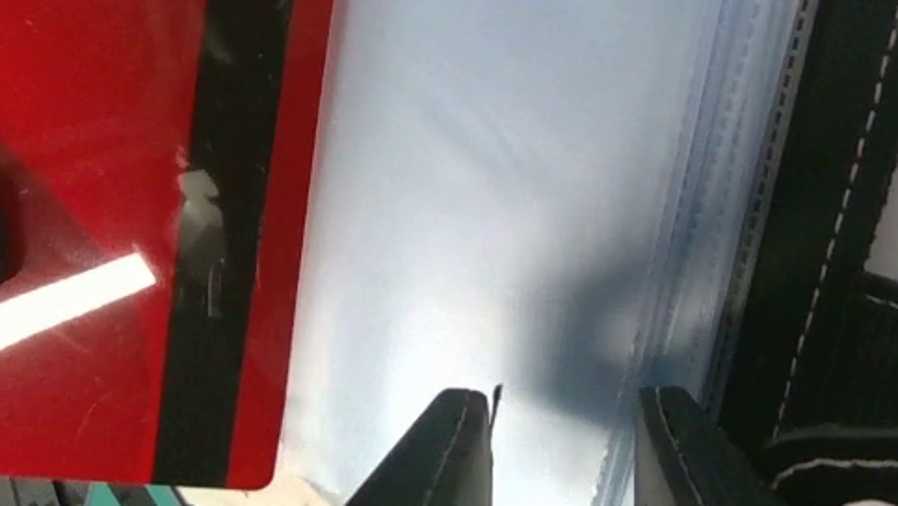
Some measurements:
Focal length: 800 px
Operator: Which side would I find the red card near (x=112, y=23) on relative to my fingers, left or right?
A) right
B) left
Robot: B)
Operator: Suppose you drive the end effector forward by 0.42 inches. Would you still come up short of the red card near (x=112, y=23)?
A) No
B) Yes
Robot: B)
